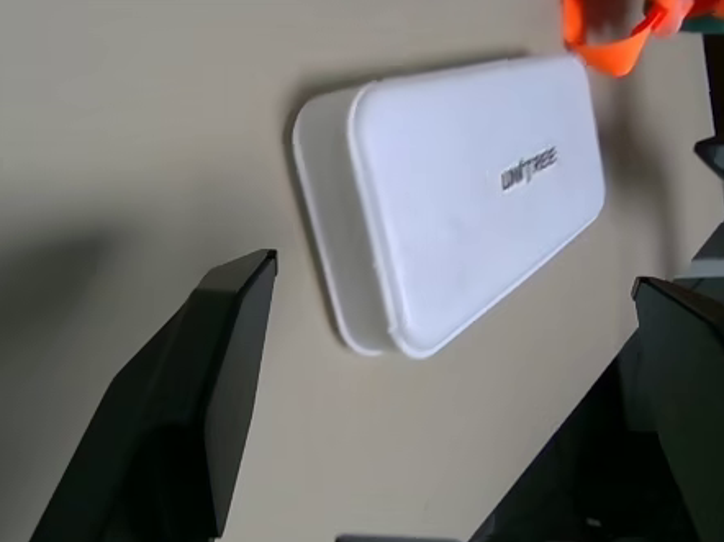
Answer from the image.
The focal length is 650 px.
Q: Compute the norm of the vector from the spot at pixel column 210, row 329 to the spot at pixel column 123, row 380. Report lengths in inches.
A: about 0.5 inches
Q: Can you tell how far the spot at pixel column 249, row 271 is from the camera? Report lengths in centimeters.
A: about 11.2 centimeters
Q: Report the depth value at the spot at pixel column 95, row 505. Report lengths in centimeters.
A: about 6.9 centimeters
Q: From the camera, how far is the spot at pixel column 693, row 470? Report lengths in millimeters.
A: about 99 millimeters
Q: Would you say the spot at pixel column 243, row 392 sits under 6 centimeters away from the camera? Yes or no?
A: no
